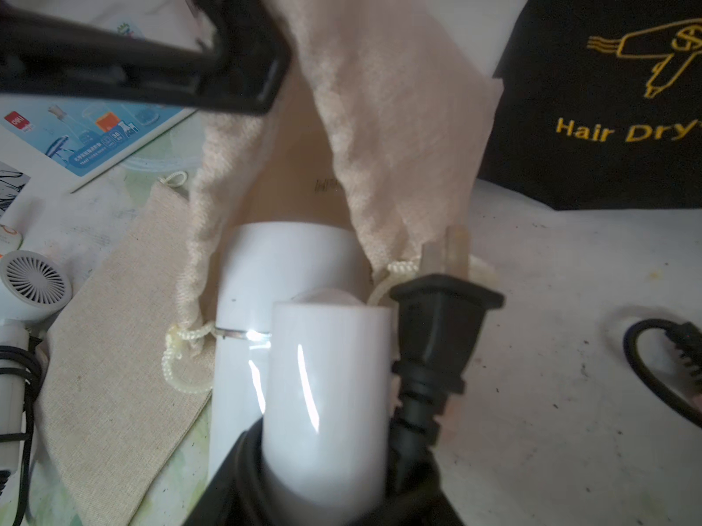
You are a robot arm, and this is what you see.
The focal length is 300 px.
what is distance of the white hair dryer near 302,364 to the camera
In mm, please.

67 mm.

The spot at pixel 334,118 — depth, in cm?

8.5 cm.

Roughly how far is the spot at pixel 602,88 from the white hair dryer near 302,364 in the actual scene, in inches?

11.4 in.

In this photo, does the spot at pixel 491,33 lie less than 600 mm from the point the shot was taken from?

Yes.

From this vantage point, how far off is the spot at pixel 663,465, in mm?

156 mm.

